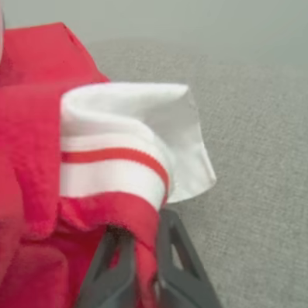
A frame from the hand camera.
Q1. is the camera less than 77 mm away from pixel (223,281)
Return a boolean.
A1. False

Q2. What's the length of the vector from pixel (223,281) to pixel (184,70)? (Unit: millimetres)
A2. About 178 mm

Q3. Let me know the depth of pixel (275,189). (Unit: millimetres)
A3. About 192 mm

